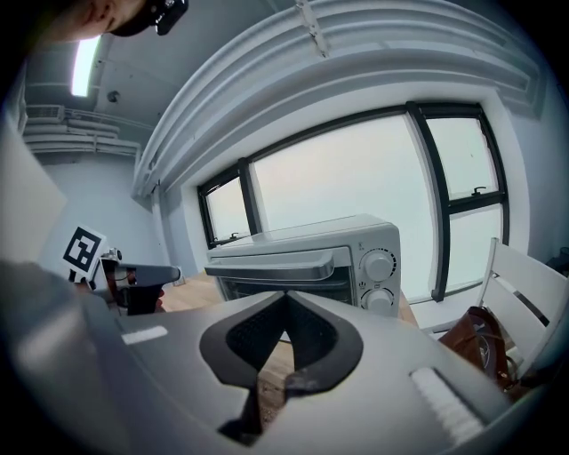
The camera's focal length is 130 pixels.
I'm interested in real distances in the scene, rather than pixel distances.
distance from point (366, 251) to point (300, 235) is roughly 11.6cm
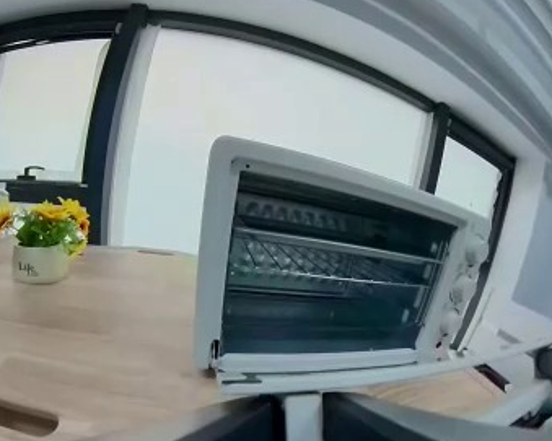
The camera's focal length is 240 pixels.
distance from point (344, 142) to point (357, 119) is roughly 15.1cm
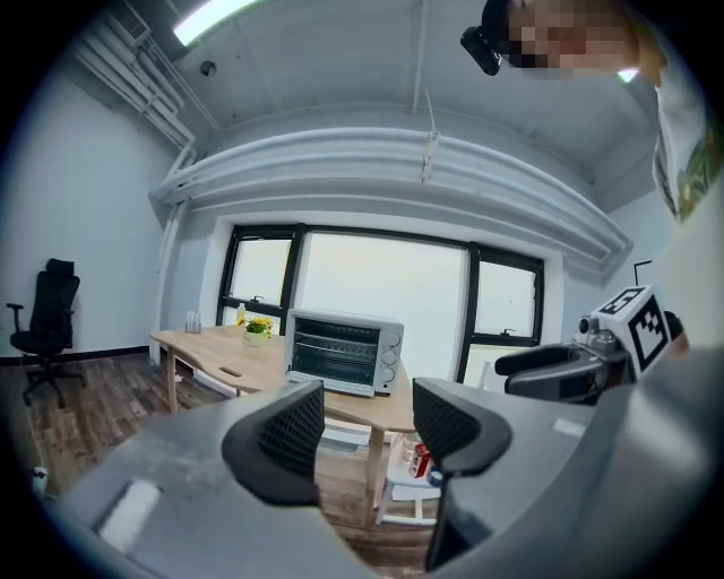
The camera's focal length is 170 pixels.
distance from point (401, 225) to point (381, 365) is roughly 121.4cm
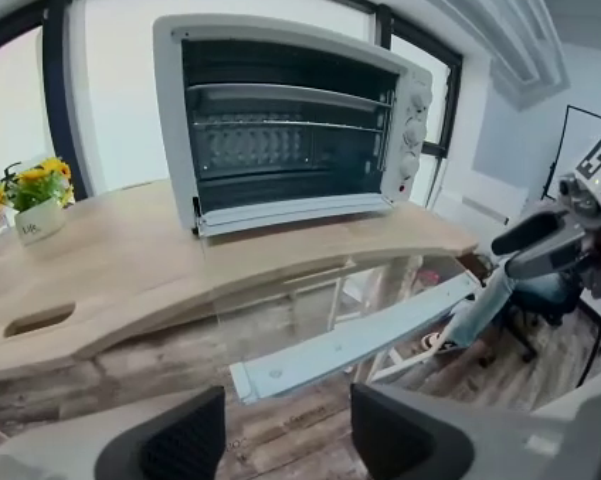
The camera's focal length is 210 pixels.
distance from point (289, 231) to point (204, 200) is roughly 12.3cm
